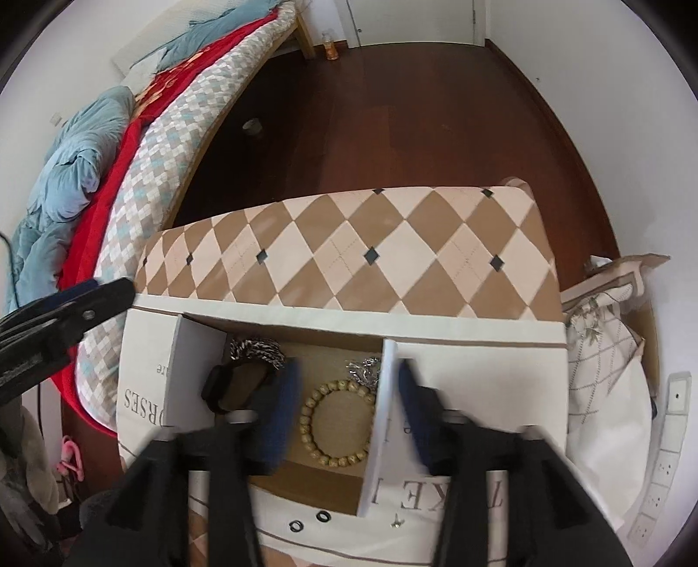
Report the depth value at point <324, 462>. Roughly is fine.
20 cm.
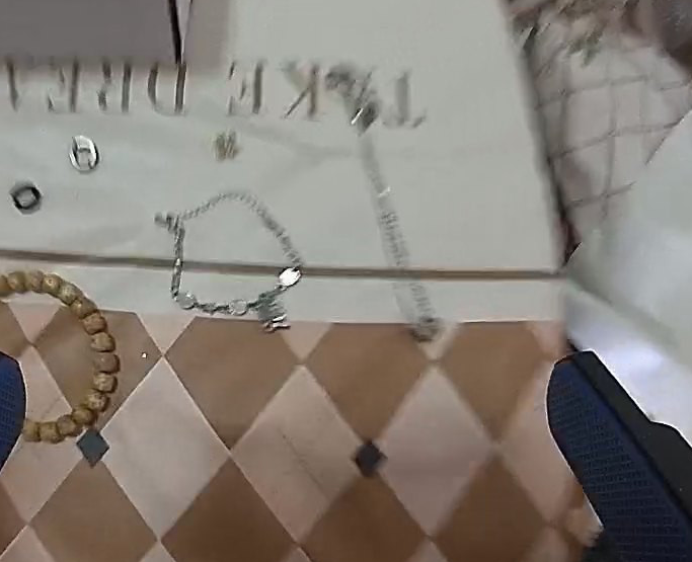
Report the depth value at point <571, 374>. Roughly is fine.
11 cm.
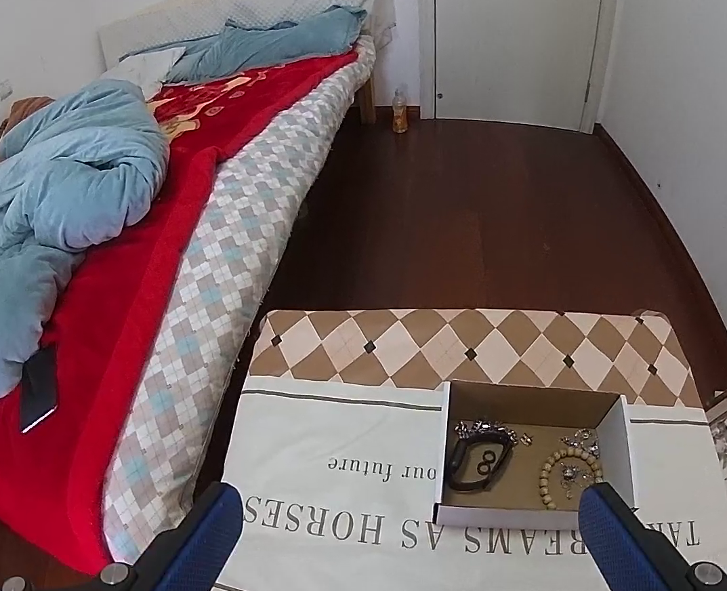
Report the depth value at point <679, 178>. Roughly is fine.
115 cm.
